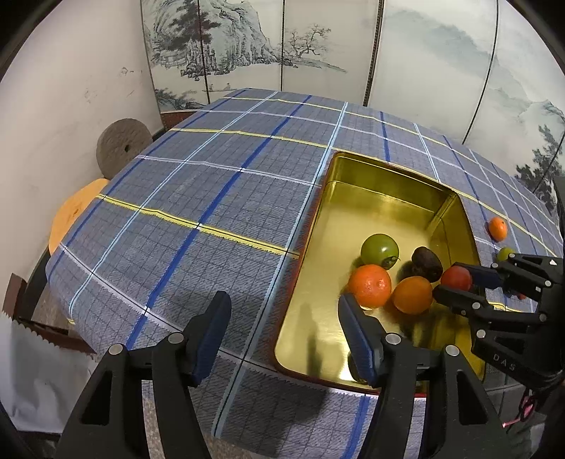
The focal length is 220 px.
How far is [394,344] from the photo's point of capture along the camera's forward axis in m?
0.07

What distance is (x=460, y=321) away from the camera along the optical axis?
0.15 metres

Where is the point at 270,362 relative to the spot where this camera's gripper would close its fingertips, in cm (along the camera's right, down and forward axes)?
(-0.9, 6.1, 1.8)

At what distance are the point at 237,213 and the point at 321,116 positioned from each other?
334 millimetres

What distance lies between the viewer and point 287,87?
3.061 feet

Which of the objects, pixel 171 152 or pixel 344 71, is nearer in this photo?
pixel 171 152

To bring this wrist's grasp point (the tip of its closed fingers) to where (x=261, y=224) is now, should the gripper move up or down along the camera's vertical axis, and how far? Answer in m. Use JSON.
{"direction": "up", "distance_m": 0.050}

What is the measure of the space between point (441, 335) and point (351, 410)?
112mm

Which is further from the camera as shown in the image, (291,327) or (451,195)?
(451,195)

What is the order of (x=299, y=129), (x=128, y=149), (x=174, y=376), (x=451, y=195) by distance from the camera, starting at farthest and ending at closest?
(x=128, y=149) → (x=299, y=129) → (x=451, y=195) → (x=174, y=376)

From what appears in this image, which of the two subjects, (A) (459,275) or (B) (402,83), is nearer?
(A) (459,275)

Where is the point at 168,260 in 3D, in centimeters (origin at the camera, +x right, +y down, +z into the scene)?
(-11.7, 2.2, 20.0)

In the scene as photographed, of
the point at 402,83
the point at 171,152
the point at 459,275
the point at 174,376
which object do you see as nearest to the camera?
the point at 174,376

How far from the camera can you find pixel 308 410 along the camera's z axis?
12.5cm

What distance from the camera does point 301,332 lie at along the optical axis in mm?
163

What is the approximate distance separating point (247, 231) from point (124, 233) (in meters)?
0.16

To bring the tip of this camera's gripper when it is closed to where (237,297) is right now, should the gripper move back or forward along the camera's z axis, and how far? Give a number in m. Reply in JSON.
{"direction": "forward", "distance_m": 0.051}

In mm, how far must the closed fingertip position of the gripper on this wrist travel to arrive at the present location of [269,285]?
61

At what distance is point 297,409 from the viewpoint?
0.13 meters

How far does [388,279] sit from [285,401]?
0.13 m

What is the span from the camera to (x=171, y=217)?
0.23m

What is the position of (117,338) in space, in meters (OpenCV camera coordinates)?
(-0.157, 0.094, 0.145)

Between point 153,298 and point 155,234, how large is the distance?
0.261 ft

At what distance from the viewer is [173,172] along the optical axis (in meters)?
0.29

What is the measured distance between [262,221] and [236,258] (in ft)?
0.17

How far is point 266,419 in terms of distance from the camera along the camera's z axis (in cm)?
12.0

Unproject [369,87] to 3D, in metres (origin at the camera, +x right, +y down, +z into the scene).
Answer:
(0.353, -0.620, 0.675)
